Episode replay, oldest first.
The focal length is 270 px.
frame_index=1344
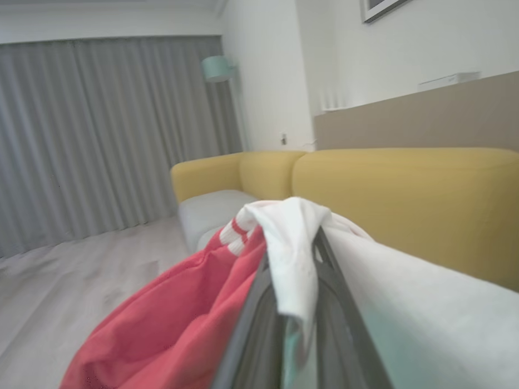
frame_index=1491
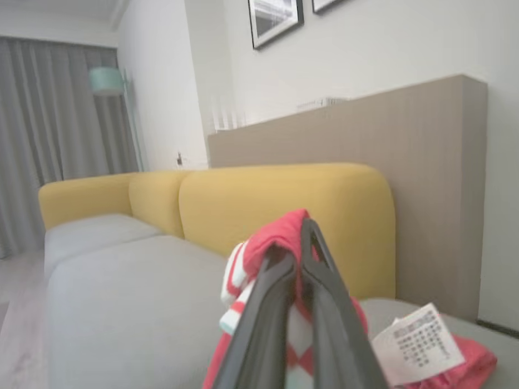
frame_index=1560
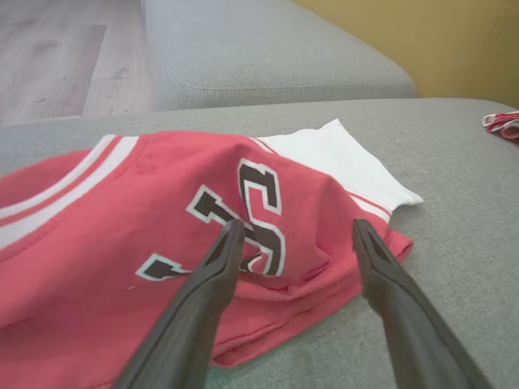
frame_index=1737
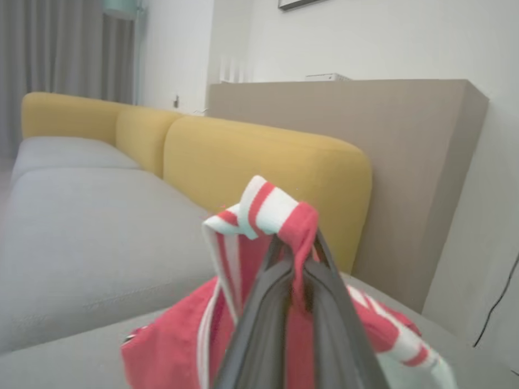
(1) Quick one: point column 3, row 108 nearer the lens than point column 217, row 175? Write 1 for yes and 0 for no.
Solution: 0
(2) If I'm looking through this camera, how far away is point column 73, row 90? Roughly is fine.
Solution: 3.1 meters.
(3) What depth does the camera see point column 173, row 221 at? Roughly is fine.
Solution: 0.9 meters.
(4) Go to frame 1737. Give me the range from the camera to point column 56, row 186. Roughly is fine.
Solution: 1.0 meters.
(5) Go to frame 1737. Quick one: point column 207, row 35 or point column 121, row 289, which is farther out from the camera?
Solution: Point column 207, row 35.
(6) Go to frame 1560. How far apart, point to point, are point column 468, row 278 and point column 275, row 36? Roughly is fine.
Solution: 0.6 meters.
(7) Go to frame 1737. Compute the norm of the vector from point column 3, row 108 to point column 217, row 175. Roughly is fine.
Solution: 3.0 meters.
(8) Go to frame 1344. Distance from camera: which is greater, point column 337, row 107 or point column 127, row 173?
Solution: Point column 127, row 173.
